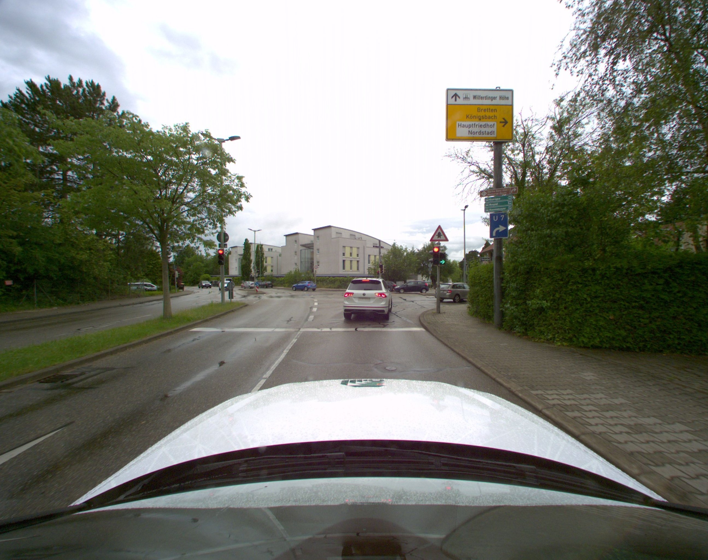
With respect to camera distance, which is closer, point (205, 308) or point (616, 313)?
point (616, 313)

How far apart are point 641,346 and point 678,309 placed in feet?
2.90

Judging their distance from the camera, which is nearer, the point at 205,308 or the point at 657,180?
the point at 657,180

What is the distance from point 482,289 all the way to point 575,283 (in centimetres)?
383

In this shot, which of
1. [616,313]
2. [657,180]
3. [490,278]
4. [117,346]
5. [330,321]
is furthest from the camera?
[330,321]

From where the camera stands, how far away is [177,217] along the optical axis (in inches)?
346

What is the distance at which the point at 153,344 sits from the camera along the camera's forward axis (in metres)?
6.26

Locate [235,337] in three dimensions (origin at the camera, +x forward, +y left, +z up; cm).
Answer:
(716, 333, -156)

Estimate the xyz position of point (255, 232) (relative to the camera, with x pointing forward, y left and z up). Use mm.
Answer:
(38201, 14974, 6535)

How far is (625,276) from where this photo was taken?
17.0 ft

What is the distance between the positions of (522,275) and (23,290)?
24.6 meters

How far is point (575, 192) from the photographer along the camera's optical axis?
5.63 m

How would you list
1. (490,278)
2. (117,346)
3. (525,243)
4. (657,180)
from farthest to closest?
(490,278) → (525,243) → (117,346) → (657,180)

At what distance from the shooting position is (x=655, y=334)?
16.5 ft

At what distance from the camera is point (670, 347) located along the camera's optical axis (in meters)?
4.98

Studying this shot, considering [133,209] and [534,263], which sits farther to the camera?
[133,209]

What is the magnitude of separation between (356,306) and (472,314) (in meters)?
4.78

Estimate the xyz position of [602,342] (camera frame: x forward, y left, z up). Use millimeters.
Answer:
(5327, -4888, -1276)

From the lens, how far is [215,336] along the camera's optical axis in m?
7.14

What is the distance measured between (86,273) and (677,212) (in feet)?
87.8

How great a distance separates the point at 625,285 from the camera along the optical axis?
520cm

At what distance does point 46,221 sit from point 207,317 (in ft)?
43.3

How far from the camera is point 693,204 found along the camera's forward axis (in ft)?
14.9
